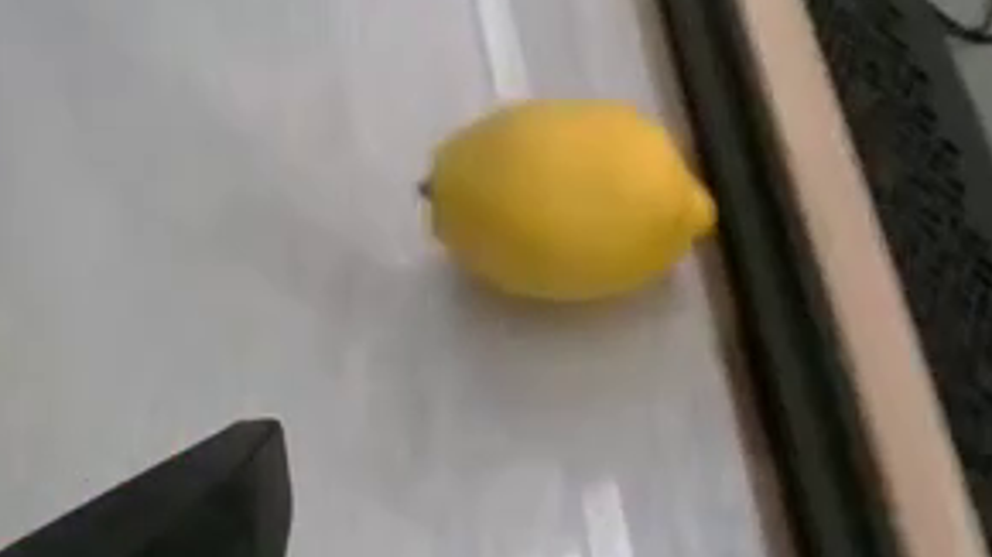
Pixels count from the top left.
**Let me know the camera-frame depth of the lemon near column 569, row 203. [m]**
0.264 metres

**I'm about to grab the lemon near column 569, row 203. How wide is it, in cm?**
4.9 centimetres

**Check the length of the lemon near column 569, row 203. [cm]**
7.0 centimetres

